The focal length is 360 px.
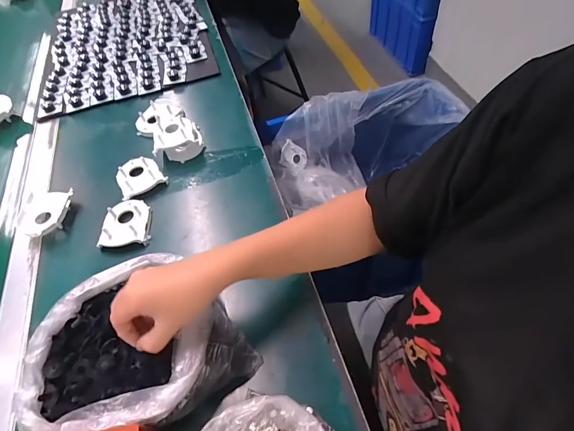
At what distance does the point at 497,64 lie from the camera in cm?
129.7

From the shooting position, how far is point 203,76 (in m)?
0.716

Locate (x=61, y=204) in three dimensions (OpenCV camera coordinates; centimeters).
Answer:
(-33.2, -1.7, 52.3)

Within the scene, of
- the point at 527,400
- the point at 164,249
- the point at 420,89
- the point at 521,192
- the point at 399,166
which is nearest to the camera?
the point at 527,400

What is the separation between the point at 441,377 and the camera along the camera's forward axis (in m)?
0.258

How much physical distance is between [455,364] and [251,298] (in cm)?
32.5

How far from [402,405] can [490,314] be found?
0.169 m

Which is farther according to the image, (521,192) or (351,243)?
(351,243)

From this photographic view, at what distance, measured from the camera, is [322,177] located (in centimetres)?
85.8

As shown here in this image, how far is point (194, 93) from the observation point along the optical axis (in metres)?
0.680

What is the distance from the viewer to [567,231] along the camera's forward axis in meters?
0.204

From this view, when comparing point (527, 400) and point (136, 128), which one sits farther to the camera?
point (136, 128)

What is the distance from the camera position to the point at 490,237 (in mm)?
246

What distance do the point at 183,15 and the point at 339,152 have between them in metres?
0.503

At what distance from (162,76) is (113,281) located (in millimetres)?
472

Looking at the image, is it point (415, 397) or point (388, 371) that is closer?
point (415, 397)

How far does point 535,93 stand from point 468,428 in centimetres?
22.0

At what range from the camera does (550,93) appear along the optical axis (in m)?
0.217

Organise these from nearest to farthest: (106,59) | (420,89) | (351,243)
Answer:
(351,243) → (106,59) → (420,89)

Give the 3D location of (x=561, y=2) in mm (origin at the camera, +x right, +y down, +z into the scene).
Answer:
(876, -679, 1134)

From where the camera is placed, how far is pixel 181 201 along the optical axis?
1.766ft

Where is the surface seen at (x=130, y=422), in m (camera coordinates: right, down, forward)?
(-0.135, 0.178, 0.308)

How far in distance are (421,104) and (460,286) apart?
2.282ft
